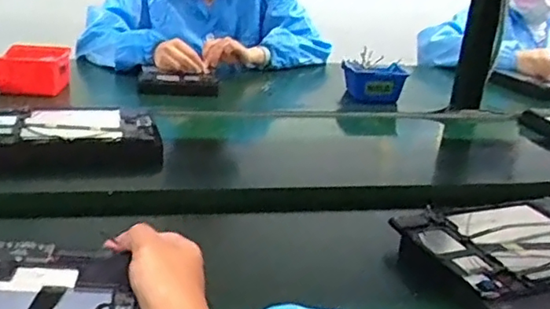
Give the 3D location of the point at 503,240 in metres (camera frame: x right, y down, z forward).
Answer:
(0.246, 0.092, 0.636)

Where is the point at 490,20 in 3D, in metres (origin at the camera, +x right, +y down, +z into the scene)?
(0.376, -0.235, 1.021)

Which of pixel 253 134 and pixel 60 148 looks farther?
pixel 253 134

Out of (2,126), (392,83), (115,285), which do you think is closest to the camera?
(115,285)

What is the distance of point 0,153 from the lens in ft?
2.375

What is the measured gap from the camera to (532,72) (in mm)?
1360

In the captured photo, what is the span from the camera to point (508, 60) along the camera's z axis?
132.2cm

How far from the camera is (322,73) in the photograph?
134.2 centimetres

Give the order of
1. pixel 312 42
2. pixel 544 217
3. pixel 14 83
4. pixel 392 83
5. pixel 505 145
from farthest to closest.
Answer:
1. pixel 312 42
2. pixel 505 145
3. pixel 392 83
4. pixel 14 83
5. pixel 544 217

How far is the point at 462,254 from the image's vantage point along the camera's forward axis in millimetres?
596

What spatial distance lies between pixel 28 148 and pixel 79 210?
5.66 inches

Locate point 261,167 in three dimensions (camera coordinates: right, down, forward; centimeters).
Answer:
(-2.9, 2.7, 122.4)

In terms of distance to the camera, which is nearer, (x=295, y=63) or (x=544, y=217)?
(x=544, y=217)

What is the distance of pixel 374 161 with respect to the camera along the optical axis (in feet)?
3.886

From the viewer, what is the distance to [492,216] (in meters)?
0.697

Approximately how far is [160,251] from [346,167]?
892 millimetres

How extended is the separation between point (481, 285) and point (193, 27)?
0.947 meters

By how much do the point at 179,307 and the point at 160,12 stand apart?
41.87 inches

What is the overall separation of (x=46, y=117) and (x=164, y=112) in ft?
1.012

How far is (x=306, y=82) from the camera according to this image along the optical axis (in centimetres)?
132.7

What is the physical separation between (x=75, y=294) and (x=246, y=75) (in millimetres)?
970

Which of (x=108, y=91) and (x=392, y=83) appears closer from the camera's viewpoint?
(x=392, y=83)

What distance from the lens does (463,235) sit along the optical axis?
61.8 centimetres
